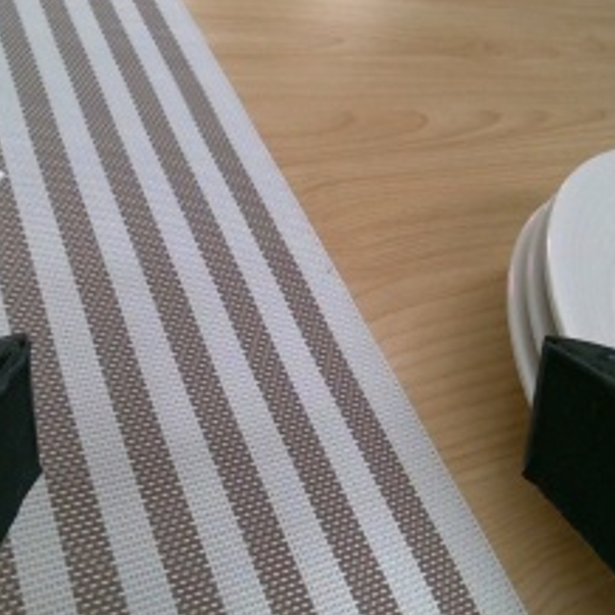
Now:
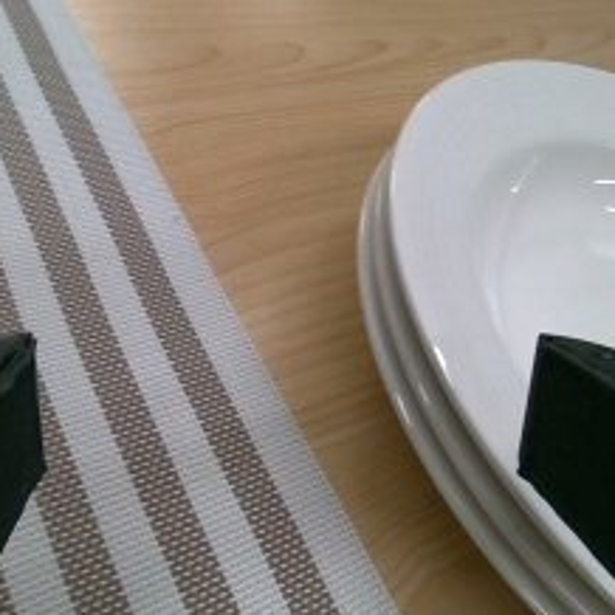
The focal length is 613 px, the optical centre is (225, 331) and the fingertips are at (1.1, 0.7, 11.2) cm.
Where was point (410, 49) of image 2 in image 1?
[520, 120]
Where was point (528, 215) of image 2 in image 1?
out of view
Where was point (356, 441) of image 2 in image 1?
[495, 479]
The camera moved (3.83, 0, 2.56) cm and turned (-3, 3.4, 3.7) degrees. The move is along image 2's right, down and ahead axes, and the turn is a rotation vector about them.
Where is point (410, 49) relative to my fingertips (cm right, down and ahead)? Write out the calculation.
In image 1: (520, 120)
Lens distortion: small
Corrected for the turn = (520, 120) rotated by (3, -3.4, -3.7) degrees = (467, 72)
Disparity in x = 467 - 410 = 57 px
Pixels from centre = 467 - 225 = 242 px
Depth = (focal length * move right - pixels from centre * move ahead) / disparity = (613 * 3.83 - 242 * 2.56) / 57 = (2347.79 - 619.52) / 57 = 1728.27 / 57 = 30.3 cm
Right of the camera = (x - centre x) * depth / focal length = (410 - 225) * 30.3 / 613 = 9.1 cm
Down from the camera = (y - centre y) * depth / focal length = (49 - 331) * 30.3 / 613 = -13.9 cm
From the fingertips = (right, down, depth) - fingertips = (9.1, -13.9, 30.3) - (1.1, 0.7, 11.2) = (8.0, -14.6, 19.1) cm
If I closed now, would that point be between the fingertips? no
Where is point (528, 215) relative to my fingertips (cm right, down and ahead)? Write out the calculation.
In image 1: out of view, so can't triangulate
Estimated depth: about 19.7 cm
Right of the camera = (x - centre x) * depth / focal length = (528 - 225) * 19.7 / 613 = 9.7 cm
Down from the camera = (y - centre y) * depth / focal length = (215 - 331) * 19.7 / 613 = -3.7 cm
From the fingertips = (right, down, depth) - fingertips = (9.7, -3.7, 19.7) - (1.1, 0.7, 11.2) = (8.6, -4.4, 8.5) cm
If I closed now, would that point be between the fingertips? no
